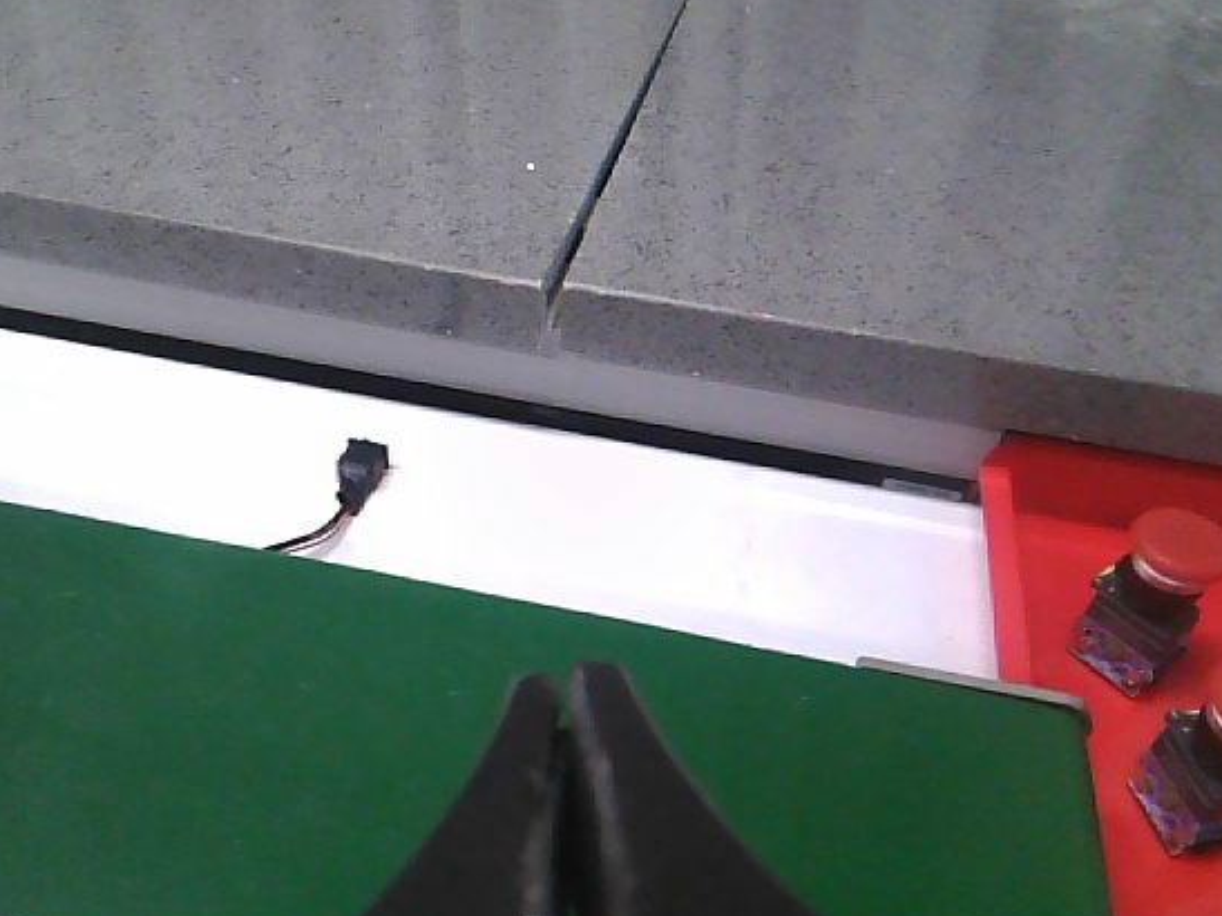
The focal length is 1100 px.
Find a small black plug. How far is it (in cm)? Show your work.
Pixel: (365, 465)
Edge pixels: (342, 506), (374, 442)
Apparent size = sqrt((374 - 342)^2 + (506 - 442)^2) = 72 px
True size ≈ 3.6 cm
Depth = focal length * true size / apparent size = 1100 * 3.6 / 72 = 55.0 cm
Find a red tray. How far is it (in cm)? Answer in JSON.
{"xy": [1060, 499], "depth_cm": 52.9}
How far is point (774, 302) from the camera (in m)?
0.50
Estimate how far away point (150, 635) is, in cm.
38.0
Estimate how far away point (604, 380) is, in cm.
55.5
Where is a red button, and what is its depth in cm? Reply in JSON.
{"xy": [1178, 544], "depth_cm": 42.3}
